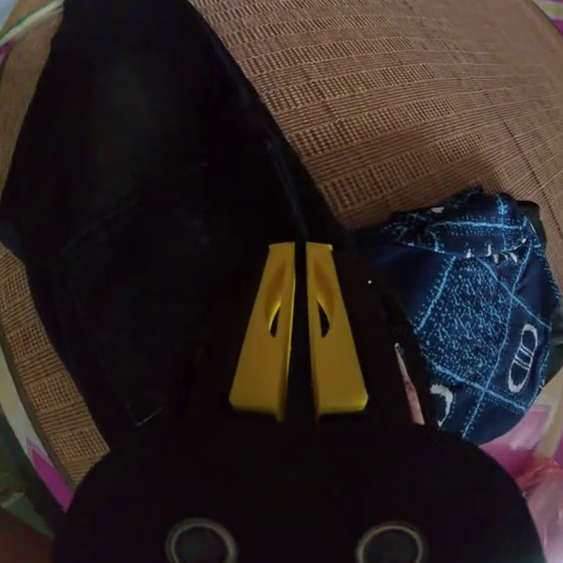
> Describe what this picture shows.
A gripper with two yellow fingers is held over a brown woven surface with a black garment on the left and a bundled blue patterned cloth on the right.
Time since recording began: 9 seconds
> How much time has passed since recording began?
9 seconds
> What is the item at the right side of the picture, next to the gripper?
A bundled dark blue patterned cloth
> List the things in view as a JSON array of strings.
["black garment", "dark blue patterned cloth", "brown woven surface", "black gripper with yellow fingers"]
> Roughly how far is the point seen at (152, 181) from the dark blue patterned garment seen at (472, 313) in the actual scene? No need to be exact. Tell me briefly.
It's about 14 in.
